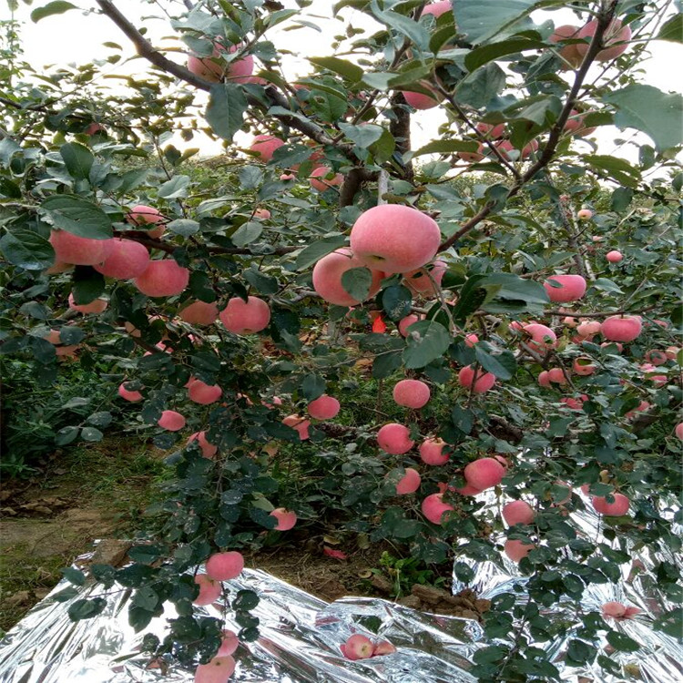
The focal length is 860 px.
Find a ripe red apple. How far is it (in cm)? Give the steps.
Position in the image: (394, 238)
Edges: (351, 237), (440, 239)
Apparent size = √((440 - 351)² + (239 - 237)²) = 89 px
True size ≈ 9.0 cm
Depth = focal length × true size / apparent size = 860 × 9.0 / 89 = 87.0 cm
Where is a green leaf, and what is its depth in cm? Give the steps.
Position in the image: (500, 51)
Edges: (464, 61), (544, 43)
Apparent size = √((544 - 464)² + (61 - 43)²) = 82 px
True size ≈ 6.9 cm
Depth = focal length × true size / apparent size = 860 × 6.9 / 82 = 72.4 cm
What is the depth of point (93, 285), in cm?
101.1
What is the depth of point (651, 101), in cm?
66.4
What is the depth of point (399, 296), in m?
0.964
